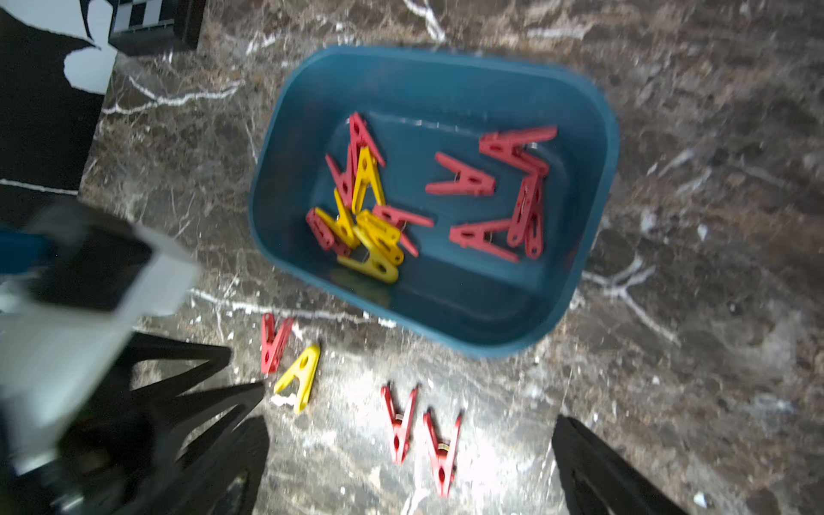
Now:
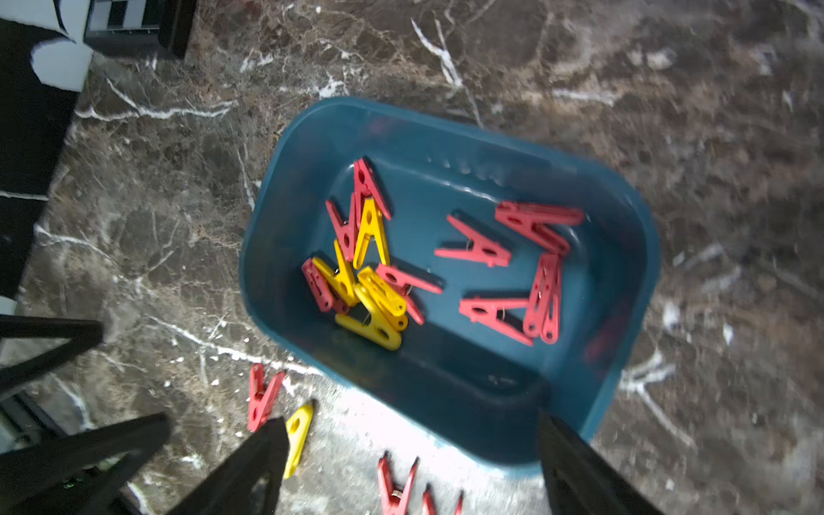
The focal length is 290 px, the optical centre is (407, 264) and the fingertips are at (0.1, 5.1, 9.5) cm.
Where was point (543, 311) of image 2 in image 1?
[525, 226]
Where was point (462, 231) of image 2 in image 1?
[450, 166]
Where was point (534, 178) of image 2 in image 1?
[511, 103]
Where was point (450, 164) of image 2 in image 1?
[435, 105]
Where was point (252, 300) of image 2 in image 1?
[260, 237]
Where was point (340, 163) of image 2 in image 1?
[337, 120]
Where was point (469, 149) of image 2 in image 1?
[451, 81]
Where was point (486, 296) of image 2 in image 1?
[474, 222]
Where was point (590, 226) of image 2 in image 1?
[562, 141]
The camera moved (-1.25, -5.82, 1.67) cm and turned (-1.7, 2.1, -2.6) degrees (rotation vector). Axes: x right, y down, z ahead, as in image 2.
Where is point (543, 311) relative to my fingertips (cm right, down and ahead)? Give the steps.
Same point in image 1: (525, 226)
Lens distortion: small
Corrected for the turn = (525, 226) rotated by (1.7, -2.1, 2.6) degrees = (515, 223)
Disparity in y = 223 − 311 = -88 px
Pixels from centre = 223 − 264 = -41 px
Depth = (focal length × move down − pixels from centre × move ahead) / disparity = (290 × (-5.82) − (-41) × 1.67) / (-88) = (-1687.8 − (-68.47)) / (-88) = -1619.33 / (-88) = 18.4 cm
Right of the camera ≈ 8.7 cm
Down from the camera ≈ 2.8 cm
From the fingertips = (right, down, depth) − fingertips = (8.7, 2.8, 18.4) − (0.1, 5.1, 9.5) = (8.6, -2.3, 8.9) cm
Would closing now pinch that exact spot? no
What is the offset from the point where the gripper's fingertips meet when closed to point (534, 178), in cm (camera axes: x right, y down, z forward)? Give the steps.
Same point in image 1: (511, 103)
Lens distortion: small
Corrected for the turn = (511, 103) rotated by (1.7, -2.1, 2.6) degrees = (508, 98)
Disparity in y = 98 − 178 = -80 px
Pixels from centre = 98 − 264 = -166 px
Depth = (focal length × move down − pixels from centre × move ahead) / disparity = (290 × (-5.82) − (-166) × 1.67) / (-80) = (-1687.8 − (-277.22)) / (-80) = -1410.58 / (-80) = 17.6 cm
Right of the camera ≈ 7.7 cm
Down from the camera ≈ -4.9 cm
From the fingertips = (right, down, depth) − fingertips = (7.7, -4.9, 17.6) − (0.1, 5.1, 9.5) = (7.6, -10.0, 8.1) cm
Would closing now pinch that exact spot? no
